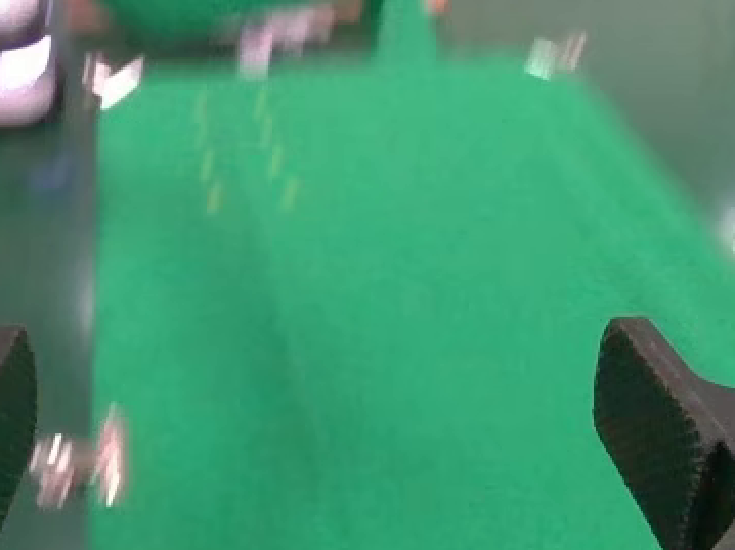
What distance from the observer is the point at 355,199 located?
35.87 inches

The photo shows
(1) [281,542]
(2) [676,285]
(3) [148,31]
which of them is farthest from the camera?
(3) [148,31]

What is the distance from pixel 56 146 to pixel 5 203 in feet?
0.784

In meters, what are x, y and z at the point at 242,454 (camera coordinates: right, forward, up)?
(-0.093, 0.646, -0.132)

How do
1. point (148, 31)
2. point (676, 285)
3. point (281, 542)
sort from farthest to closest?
point (148, 31) > point (676, 285) > point (281, 542)

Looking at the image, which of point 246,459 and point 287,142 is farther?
point 287,142

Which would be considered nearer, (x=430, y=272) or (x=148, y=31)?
(x=430, y=272)

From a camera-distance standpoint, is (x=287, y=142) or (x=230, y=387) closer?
(x=230, y=387)

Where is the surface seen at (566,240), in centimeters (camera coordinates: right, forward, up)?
(18.3, 86.7, 3.2)

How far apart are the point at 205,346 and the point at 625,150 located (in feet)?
1.704

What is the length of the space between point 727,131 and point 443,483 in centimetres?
186.2

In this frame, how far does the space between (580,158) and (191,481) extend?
1.848 ft

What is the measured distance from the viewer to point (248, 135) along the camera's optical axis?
1.003m

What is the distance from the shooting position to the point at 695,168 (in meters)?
2.128

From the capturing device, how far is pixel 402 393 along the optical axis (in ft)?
2.314

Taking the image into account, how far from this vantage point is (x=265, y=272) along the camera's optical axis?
81.4 cm

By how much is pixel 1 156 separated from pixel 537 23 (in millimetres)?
1567

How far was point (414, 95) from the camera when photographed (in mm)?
1087

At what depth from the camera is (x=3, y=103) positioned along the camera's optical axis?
2.156 meters

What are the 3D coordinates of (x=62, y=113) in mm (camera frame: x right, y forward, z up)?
(-786, 2230, 416)

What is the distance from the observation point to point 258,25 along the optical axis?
5.246 ft

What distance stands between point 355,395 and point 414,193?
11.42 inches

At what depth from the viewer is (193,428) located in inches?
26.14
